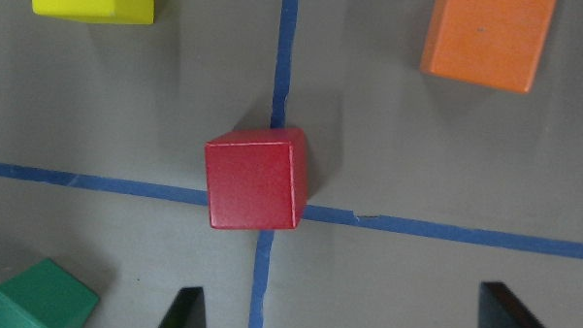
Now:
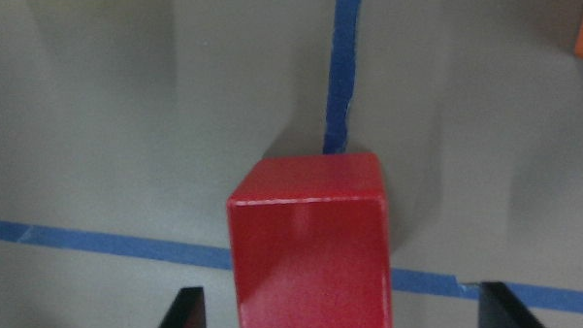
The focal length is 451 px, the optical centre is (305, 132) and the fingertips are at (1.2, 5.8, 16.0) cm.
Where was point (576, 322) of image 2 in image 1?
[431, 244]
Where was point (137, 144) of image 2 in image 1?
[152, 121]
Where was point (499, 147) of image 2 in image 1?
[378, 127]
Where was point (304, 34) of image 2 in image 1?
[259, 53]
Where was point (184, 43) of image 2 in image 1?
[186, 57]
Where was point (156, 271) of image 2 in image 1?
[160, 206]
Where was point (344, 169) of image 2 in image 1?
[280, 134]
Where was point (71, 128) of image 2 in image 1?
[109, 109]
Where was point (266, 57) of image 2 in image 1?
[236, 67]
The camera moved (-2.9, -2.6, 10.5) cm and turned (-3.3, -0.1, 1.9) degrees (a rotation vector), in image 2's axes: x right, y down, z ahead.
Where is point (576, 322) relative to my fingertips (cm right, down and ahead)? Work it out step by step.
Same point in image 1: (431, 244)
Lens distortion: small
Without the rotation = (431, 244) rotated by (3.3, 0.1, -1.9) degrees = (433, 213)
Shift in x = 433 - 576 = -143 px
Pixels from centre = 433 - 305 = 128 px
Depth = (focal length * move right - pixels from centre * move ahead) / shift = (451 * (-2.9) - 128 * 10.5) / (-143) = (-1307.9 - 1344) / (-143) = -2651.9 / (-143) = 18.5 cm
Right of the camera = (x - centre x) * depth / focal length = (576 - 305) * 18.5 / 451 = 11.1 cm
Down from the camera = (y - centre y) * depth / focal length = (322 - 132) * 18.5 / 451 = 7.8 cm
From the fingertips = (right, down, depth) - fingertips = (11.1, 7.8, 18.5) - (1.2, 5.8, 16.0) = (9.9, 2.0, 2.5) cm
Would the fingertips close on that exact spot? no
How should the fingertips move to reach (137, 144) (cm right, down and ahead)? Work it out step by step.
Same point in image 1: (152, 121)
Lens distortion: small
Without the rotation = (152, 121) rotated by (3.3, 0.1, -1.9) degrees = (152, 100)
Shift in y = 100 - 144 = -44 px
Pixels from centre = 100 - 132 = -32 px
Depth = (focal length * move down - pixels from centre * move ahead) / shift = (451 * (-2.6) - (-32) * 10.5) / (-44) = (-1172.6 - (-336)) / (-44) = -836.6 / (-44) = 19.0 cm
Right of the camera = (x - centre x) * depth / focal length = (137 - 305) * 19.0 / 451 = -7.1 cm
Down from the camera = (y - centre y) * depth / focal length = (144 - 132) * 19.0 / 451 = 0.5 cm
From the fingertips = (right, down, depth) - fingertips = (-7.1, 0.5, 19.0) - (1.2, 5.8, 16.0) = (-8.3, -5.3, 3.0) cm
Would the fingertips close on that exact spot? no
